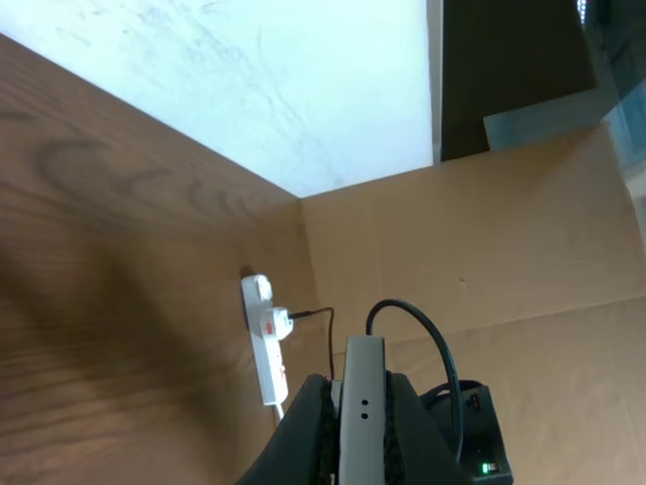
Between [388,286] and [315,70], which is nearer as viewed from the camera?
[315,70]

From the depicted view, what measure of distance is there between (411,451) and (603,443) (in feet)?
3.661

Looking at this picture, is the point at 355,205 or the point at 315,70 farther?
the point at 355,205

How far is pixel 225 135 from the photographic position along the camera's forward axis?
2.180 feet

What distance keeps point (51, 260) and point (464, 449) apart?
0.355 metres

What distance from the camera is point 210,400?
563mm

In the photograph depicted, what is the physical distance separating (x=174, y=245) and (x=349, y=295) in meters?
0.622

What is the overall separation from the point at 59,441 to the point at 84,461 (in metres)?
0.030

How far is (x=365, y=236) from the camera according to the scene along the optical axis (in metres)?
1.116

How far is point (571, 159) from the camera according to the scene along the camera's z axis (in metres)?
0.974

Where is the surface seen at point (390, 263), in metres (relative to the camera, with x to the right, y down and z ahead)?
(0.172, 0.052, 1.090)

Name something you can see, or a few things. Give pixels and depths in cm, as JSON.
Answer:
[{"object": "phone", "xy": [362, 396], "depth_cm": 7.7}]

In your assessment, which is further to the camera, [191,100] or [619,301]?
[619,301]

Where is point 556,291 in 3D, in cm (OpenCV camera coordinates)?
(53.9, 11.3, 96.5)

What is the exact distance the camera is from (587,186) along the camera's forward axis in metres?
0.958

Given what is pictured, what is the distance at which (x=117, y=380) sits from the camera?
1.388 feet

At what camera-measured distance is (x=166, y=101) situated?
542mm

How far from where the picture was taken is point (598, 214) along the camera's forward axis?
3.108 ft
